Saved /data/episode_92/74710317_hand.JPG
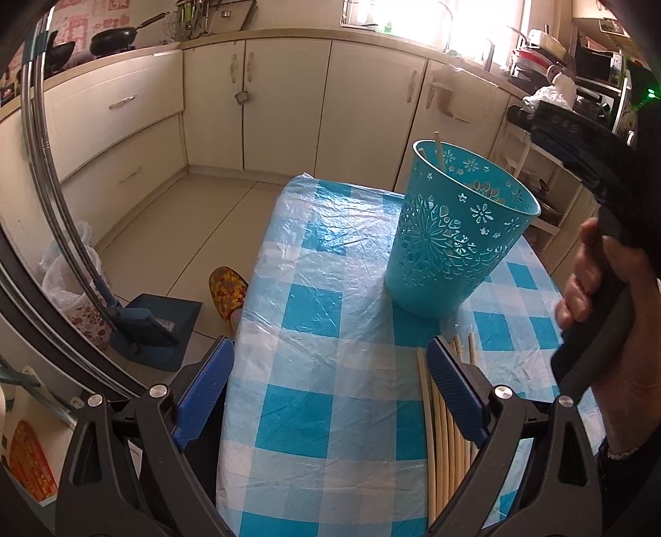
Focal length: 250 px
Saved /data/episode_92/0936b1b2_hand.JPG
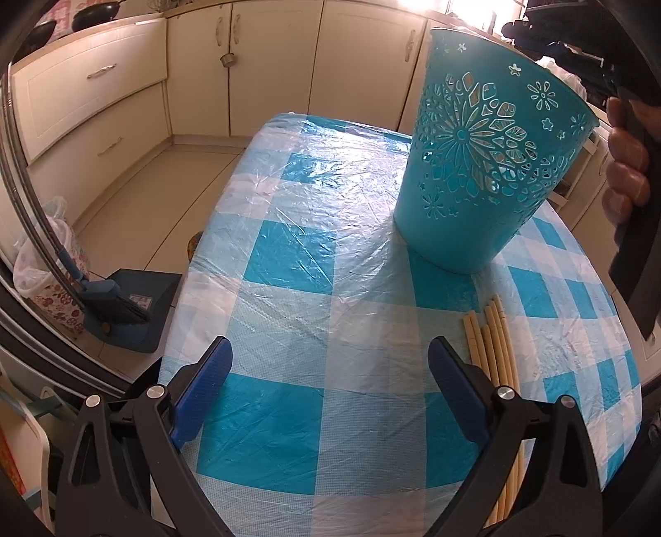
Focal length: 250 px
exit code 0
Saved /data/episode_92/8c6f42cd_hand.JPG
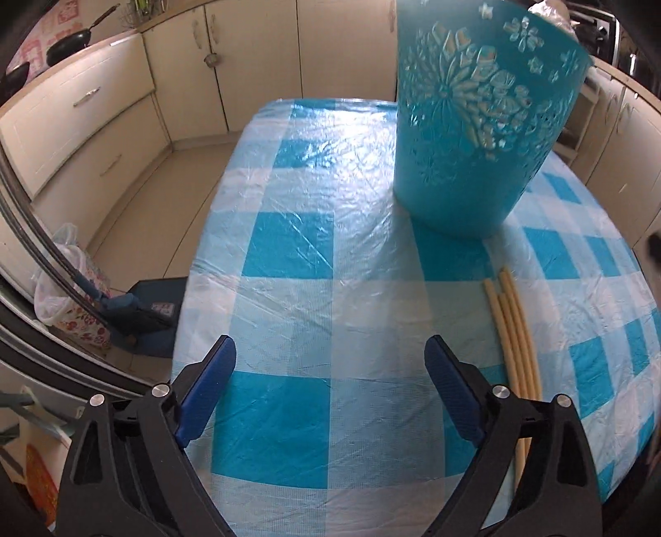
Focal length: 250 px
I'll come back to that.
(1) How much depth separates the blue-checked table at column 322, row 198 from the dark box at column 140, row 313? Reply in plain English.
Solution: About 17.6 cm.
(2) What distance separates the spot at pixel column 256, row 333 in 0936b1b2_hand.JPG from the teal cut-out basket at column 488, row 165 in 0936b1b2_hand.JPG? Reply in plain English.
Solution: Just about 15.7 cm.
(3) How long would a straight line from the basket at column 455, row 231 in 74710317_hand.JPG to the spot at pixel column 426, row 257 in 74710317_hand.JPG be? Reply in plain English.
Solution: Close to 4.1 cm.
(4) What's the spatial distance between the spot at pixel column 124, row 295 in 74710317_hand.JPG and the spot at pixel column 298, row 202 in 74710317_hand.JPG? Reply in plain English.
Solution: My estimate is 78.2 cm.
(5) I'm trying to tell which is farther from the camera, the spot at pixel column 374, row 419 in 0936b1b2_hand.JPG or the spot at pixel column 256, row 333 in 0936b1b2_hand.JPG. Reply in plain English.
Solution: I think the spot at pixel column 256, row 333 in 0936b1b2_hand.JPG.
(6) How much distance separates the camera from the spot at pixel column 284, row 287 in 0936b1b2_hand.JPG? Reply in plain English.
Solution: Close to 15.2 cm.
